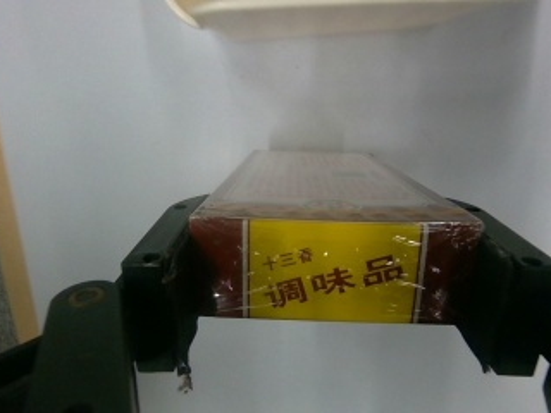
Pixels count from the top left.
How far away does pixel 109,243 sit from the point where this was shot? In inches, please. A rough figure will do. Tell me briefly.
The depth of pixel 109,243 is 9 in.
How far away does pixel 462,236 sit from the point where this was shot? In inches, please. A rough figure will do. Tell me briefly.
The depth of pixel 462,236 is 3 in.
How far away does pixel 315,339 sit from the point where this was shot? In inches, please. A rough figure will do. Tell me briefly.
The depth of pixel 315,339 is 10 in.
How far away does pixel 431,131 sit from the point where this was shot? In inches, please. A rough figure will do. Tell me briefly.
The depth of pixel 431,131 is 8 in.
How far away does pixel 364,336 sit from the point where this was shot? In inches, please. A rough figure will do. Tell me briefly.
The depth of pixel 364,336 is 10 in.
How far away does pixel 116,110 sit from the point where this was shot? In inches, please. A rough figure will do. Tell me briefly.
The depth of pixel 116,110 is 8 in.
